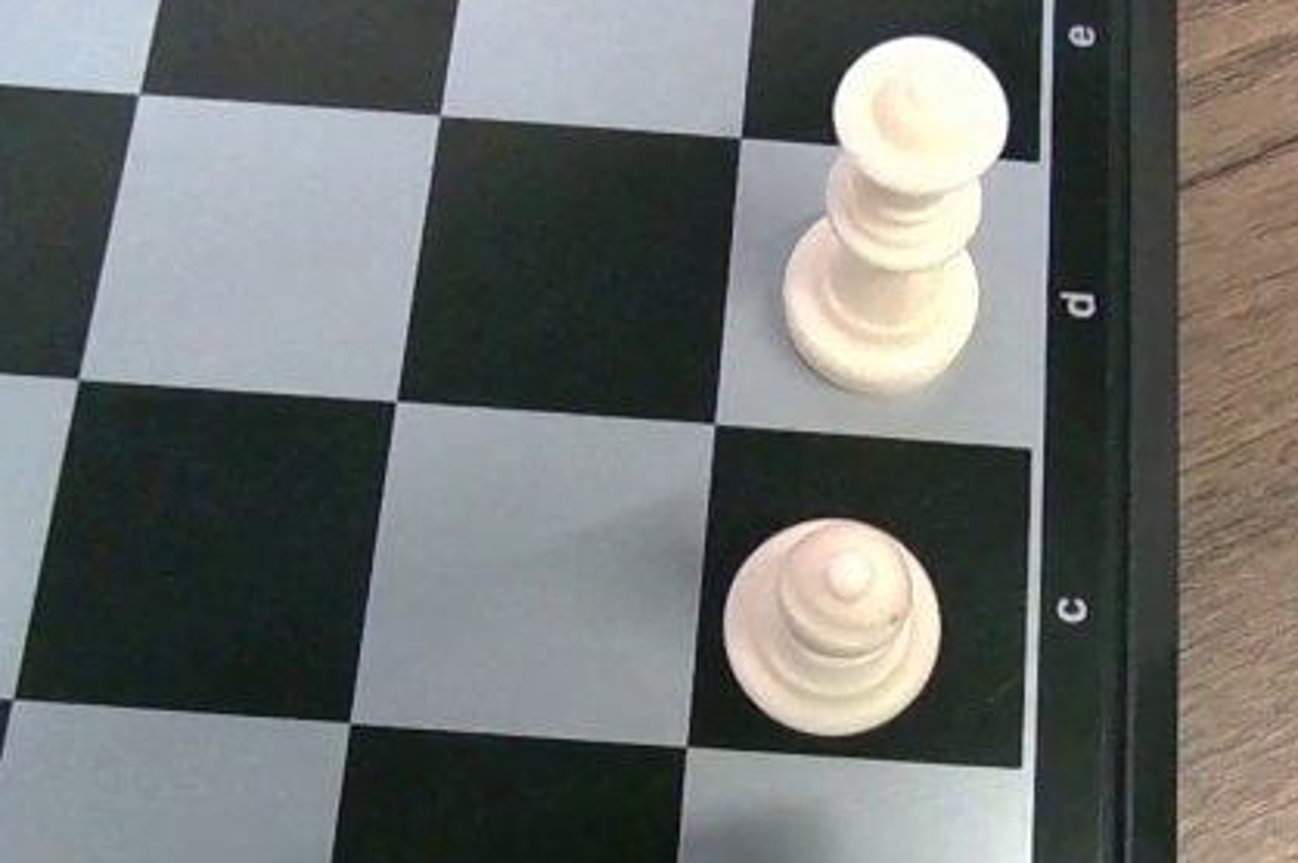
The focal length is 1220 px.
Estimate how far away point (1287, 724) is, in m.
0.133
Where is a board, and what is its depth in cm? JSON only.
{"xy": [333, 147], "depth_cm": 12.5}
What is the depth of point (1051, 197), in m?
0.127
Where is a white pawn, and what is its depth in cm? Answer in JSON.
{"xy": [830, 613], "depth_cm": 8.4}
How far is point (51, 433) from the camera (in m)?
0.118
